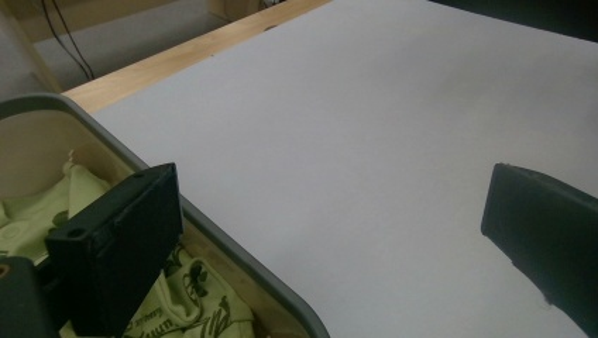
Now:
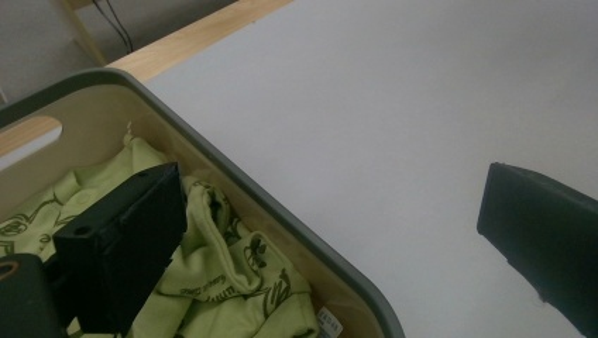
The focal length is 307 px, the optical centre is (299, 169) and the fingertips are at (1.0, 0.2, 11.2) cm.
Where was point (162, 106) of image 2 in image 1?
[103, 131]
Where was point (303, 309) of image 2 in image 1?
[243, 337]
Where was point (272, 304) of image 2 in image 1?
[211, 335]
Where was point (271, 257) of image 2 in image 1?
[212, 284]
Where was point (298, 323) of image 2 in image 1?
out of view
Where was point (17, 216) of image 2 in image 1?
out of view
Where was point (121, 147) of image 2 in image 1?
[61, 176]
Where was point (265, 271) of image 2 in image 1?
[206, 300]
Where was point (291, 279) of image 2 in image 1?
[231, 307]
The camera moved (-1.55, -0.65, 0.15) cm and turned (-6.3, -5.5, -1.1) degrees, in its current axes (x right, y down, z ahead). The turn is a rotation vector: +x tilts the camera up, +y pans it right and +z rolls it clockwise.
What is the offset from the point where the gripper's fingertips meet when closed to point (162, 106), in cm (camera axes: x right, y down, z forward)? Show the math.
Same point in image 1: (103, 131)
Lens distortion: small, but there's too little parallax to triangulate reliably
Estimated depth ≈ 19.0 cm
Right of the camera = (x - centre x) × depth / focal length = (162 - 299) × 19.0 / 307 = -8.5 cm
Down from the camera = (y - centre y) × depth / focal length = (106 - 169) × 19.0 / 307 = -3.9 cm
Offset = (right, down, depth) - fingertips = (-8.5, -3.9, 19.0) - (1.0, 0.2, 11.2) = (-9.5, -4.1, 7.8) cm
Would the fingertips close on that exact spot? no
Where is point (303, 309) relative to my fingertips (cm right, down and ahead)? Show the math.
Same point in image 1: (243, 337)
Lens distortion: small
Without the rotation = (243, 337) rotated by (6.3, 5.5, 1.1) degrees = (272, 293)
Parallax in x = 272 - 303 = -31 px
Pixels from centre = 272 - 299 = -27 px
Depth = (focal length × move right - pixels from centre × move ahead) / parallax = (307 × (-1.55) - (-27) × 0.15) / (-31) = (-475.85 - (-4.05)) / (-31) = -471.8 / (-31) = 15.2 cm
Right of the camera = (x - centre x) × depth / focal length = (303 - 299) × 15.2 / 307 = 0.2 cm
Down from the camera = (y - centre y) × depth / focal length = (309 - 169) × 15.2 / 307 = 6.9 cm
Offset = (right, down, depth) - fingertips = (0.2, 6.9, 15.2) - (1.0, 0.2, 11.2) = (-0.8, 6.7, 4.0) cm
Would the fingertips close on that exact spot? no
